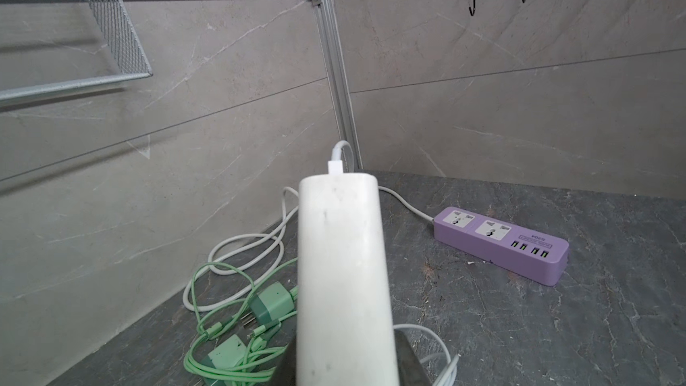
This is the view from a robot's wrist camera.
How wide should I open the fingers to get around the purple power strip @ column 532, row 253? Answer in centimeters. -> 5.5cm.
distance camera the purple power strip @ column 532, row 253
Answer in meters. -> 0.310m.
